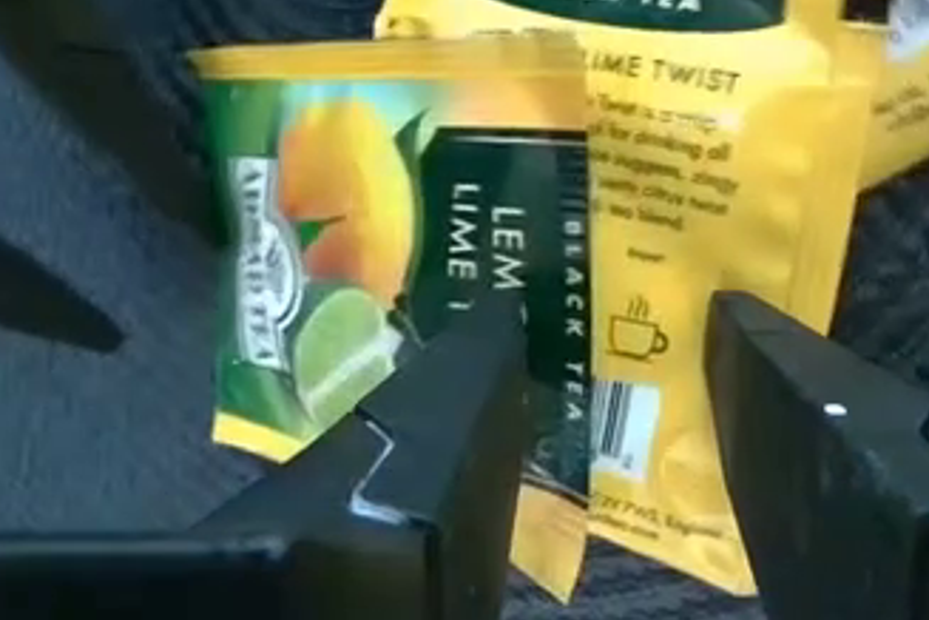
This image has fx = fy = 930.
How far am I from the black tea packet located at <666, 163>, measured at the fingertips? Report lengths in cm.
-> 2.1 centimetres
